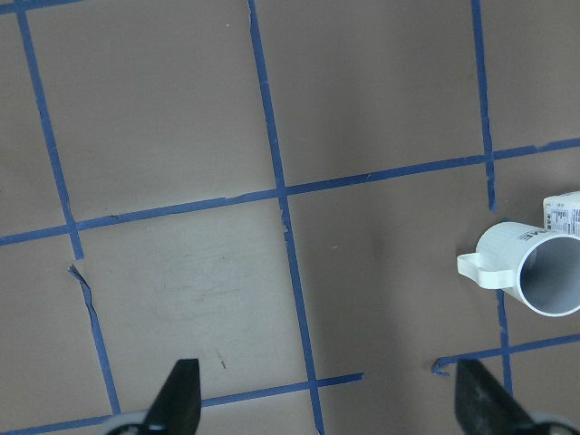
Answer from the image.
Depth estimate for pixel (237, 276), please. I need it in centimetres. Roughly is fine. 49 centimetres.
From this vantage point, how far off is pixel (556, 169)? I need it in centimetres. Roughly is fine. 49 centimetres.
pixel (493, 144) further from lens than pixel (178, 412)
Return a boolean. True
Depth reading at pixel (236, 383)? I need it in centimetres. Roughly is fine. 51 centimetres.
